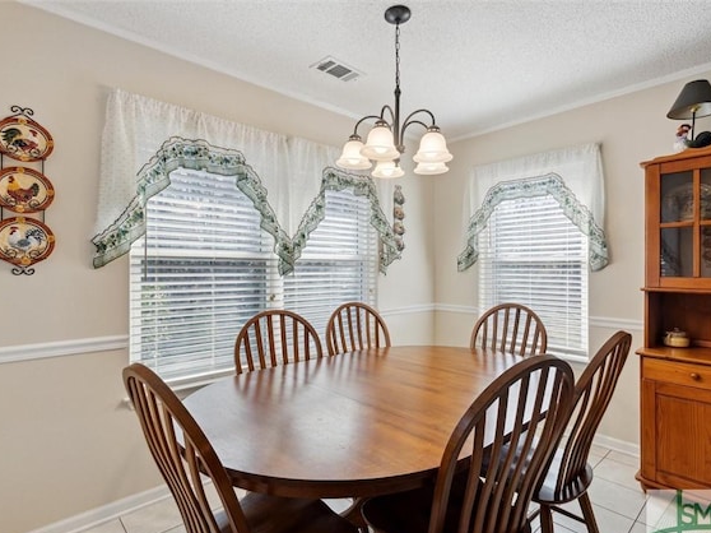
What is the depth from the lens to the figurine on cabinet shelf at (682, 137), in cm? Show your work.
Edges: (685, 123), (680, 151)
Physical size parallel to the image plane ≈ 17.4 cm
Size in the image = sqrt((685 - 680)^2 + (151 - 123)^2) = 28 px
Focal length ≈ 410 px
Depth = focal length * physical size / size in the image = 410 * 17.4 / 28 = 254.8 cm
